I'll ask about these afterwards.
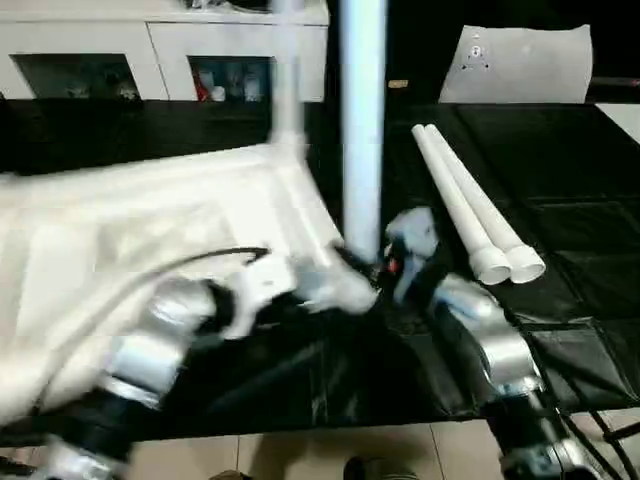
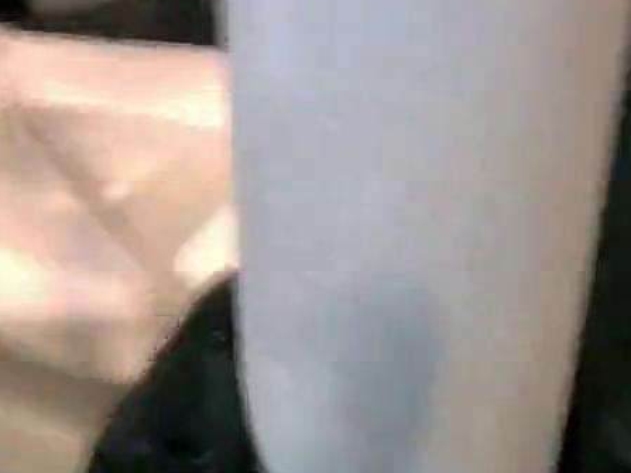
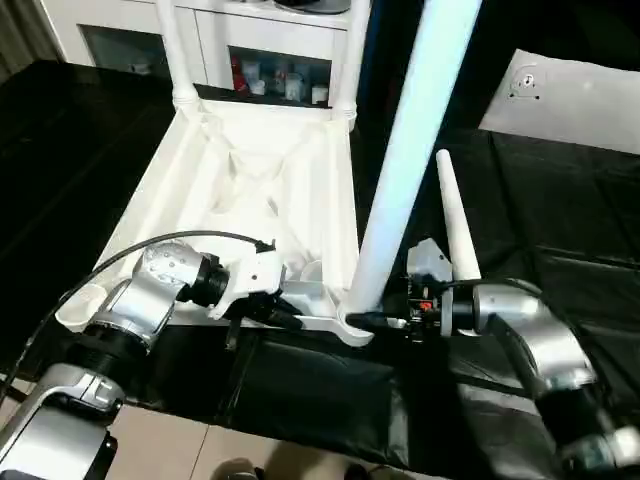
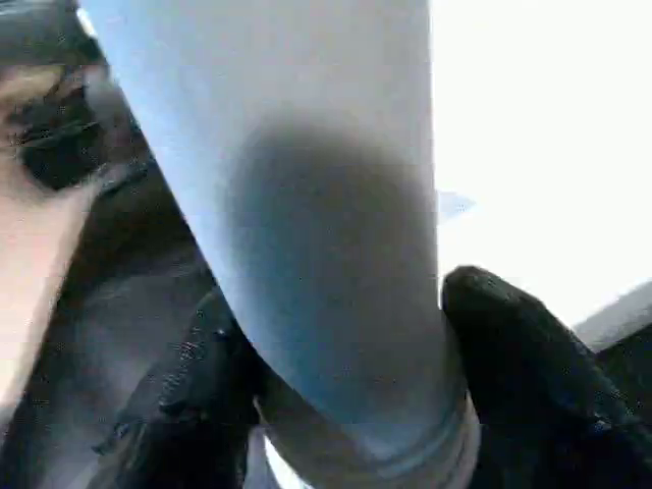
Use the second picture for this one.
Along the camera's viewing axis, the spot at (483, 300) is 6.2 centimetres out.
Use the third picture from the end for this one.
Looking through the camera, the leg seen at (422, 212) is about 5.8 centimetres away.
